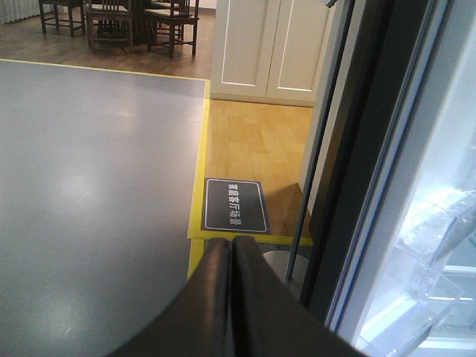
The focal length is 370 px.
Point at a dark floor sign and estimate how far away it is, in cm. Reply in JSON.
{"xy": [233, 204], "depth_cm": 180.7}
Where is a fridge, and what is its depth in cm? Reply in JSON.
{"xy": [415, 161], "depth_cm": 45.1}
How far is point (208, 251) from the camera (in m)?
0.10
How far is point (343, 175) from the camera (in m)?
0.53
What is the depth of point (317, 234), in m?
0.60
